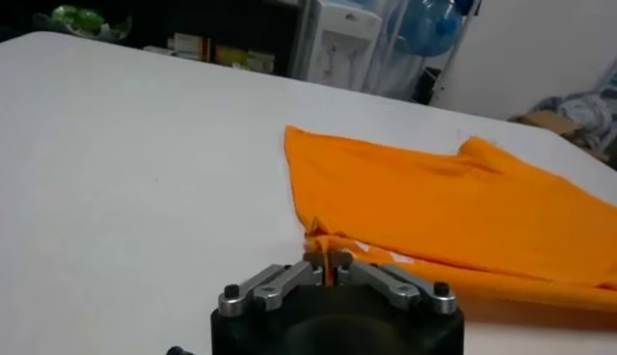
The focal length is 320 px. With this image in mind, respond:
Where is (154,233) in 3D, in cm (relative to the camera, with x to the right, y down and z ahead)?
(-13.7, 4.7, 27.5)

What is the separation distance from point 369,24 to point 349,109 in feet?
3.301

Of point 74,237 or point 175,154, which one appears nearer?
point 74,237

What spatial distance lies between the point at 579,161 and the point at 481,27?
4.980ft

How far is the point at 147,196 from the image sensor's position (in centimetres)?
30.9

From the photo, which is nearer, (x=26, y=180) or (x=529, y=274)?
(x=26, y=180)

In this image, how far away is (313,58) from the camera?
1501 mm

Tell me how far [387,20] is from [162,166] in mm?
1695

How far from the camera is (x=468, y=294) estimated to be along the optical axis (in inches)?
10.82

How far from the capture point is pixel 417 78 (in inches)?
77.58

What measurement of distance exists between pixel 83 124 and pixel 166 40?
1.546 meters

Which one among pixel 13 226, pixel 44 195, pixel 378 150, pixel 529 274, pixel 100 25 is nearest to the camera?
pixel 13 226

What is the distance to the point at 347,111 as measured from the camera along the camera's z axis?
2.027ft

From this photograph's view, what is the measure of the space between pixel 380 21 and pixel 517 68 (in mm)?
1183

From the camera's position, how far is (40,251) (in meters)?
0.237

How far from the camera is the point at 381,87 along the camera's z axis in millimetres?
2010

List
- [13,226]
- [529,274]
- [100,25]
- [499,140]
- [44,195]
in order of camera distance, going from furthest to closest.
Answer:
[100,25]
[499,140]
[529,274]
[44,195]
[13,226]

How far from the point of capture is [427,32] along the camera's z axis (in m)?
1.433

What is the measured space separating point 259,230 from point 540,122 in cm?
235.6

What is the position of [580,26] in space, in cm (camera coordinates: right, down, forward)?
(164.7, -93.9, 191.9)

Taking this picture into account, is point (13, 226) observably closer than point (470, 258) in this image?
Yes

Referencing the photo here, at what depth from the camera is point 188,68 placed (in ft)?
1.998

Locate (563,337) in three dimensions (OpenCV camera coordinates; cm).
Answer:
(22.5, 14.0, 28.0)
